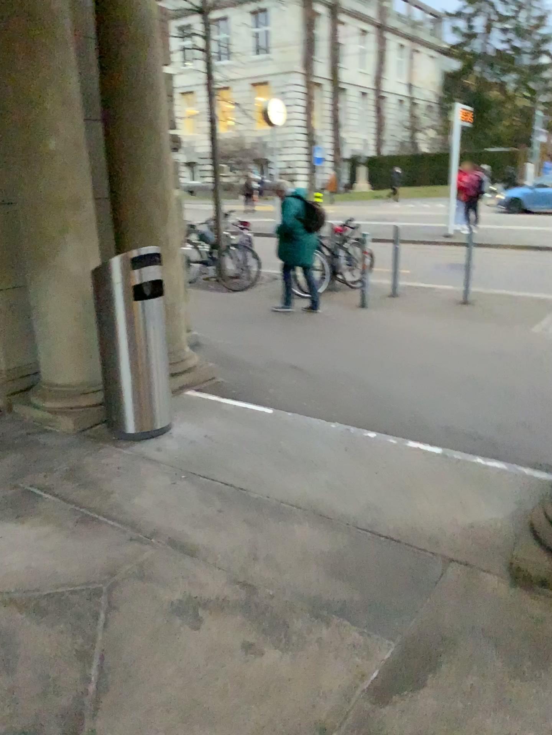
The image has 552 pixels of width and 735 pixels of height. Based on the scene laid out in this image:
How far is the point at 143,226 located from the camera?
3.88 meters

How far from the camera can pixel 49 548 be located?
2379 millimetres

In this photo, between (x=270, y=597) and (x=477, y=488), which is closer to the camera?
(x=270, y=597)

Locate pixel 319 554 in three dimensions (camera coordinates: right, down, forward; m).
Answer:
(0.17, 0.73, 2.30)

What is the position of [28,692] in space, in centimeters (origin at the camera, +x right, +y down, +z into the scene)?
(-69, 94, 172)

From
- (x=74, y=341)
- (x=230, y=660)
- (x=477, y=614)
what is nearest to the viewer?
(x=230, y=660)

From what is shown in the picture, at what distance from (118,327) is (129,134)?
1.29 meters

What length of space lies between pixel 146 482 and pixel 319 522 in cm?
88

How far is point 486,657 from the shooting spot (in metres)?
1.78

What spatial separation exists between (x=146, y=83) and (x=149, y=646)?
3083mm

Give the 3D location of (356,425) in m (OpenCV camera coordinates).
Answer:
(0.53, 0.42, 3.93)

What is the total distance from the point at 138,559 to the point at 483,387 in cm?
309

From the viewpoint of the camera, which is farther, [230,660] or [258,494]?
[258,494]

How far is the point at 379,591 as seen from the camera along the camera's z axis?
2074 millimetres

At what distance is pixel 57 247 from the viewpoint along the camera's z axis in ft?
11.0

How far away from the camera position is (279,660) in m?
1.80

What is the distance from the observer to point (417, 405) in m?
4.22

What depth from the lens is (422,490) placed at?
2740 mm

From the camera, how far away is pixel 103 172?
4031 mm

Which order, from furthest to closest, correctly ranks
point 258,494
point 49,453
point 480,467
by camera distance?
point 49,453
point 480,467
point 258,494

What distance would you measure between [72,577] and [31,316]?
1865 millimetres

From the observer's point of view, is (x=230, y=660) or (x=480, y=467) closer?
(x=230, y=660)

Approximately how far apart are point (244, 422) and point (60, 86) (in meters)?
2.07
